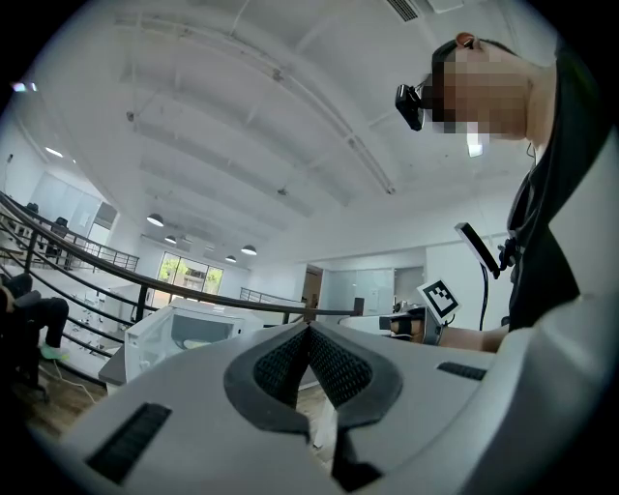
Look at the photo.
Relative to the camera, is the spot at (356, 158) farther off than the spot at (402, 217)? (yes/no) No
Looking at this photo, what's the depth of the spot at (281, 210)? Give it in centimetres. 448 cm, roughly.
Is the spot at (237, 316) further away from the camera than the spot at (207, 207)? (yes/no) No
